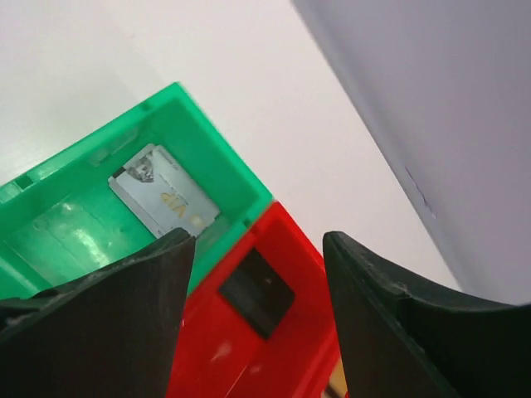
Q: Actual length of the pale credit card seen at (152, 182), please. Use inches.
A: 3.5 inches.
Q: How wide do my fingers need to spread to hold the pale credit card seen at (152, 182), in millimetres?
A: 59 millimetres.
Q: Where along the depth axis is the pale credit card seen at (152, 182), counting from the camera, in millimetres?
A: 288 millimetres.
